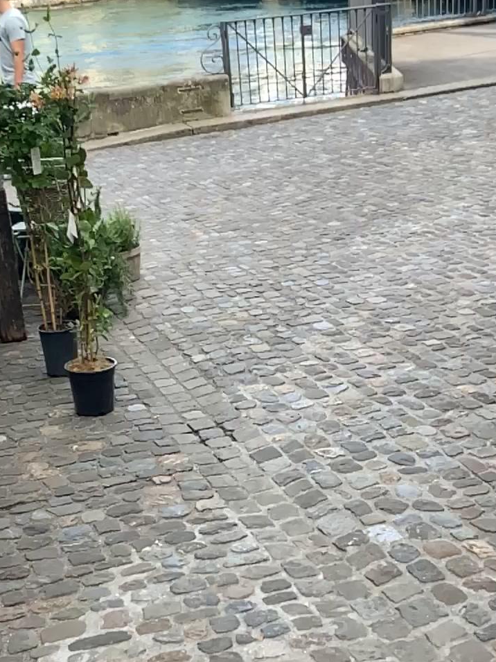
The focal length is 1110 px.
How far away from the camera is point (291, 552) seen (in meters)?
3.16

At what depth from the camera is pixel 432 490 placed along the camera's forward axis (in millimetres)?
3466

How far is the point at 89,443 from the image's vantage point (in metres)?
4.08

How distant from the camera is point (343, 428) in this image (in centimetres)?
402

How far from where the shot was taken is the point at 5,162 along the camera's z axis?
462 centimetres

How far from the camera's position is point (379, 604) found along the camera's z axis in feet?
9.33

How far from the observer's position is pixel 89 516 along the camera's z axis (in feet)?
11.4

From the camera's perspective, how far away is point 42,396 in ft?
15.2
